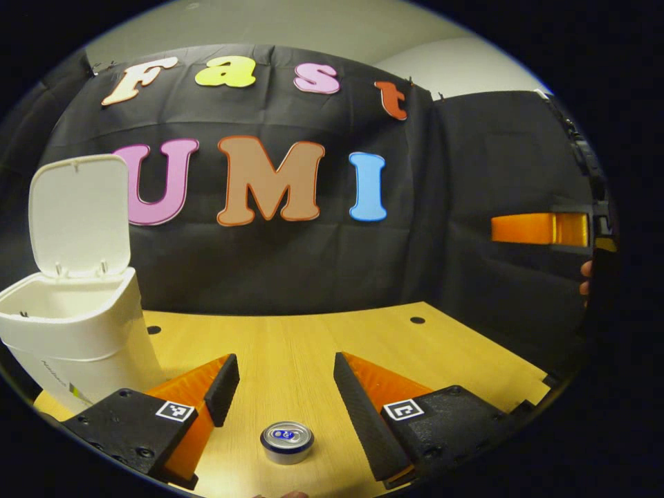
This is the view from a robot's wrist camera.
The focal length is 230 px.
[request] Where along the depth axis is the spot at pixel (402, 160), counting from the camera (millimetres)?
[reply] Looks like 771 mm.
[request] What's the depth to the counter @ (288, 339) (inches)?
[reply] 20.0 in.
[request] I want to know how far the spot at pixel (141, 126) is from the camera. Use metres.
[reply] It's about 0.392 m away.
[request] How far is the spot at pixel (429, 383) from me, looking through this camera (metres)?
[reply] Roughly 0.346 m.
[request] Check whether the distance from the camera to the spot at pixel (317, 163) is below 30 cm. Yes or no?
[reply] no
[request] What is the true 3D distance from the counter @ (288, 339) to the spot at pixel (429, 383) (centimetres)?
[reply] Somewhere around 36.9 cm.
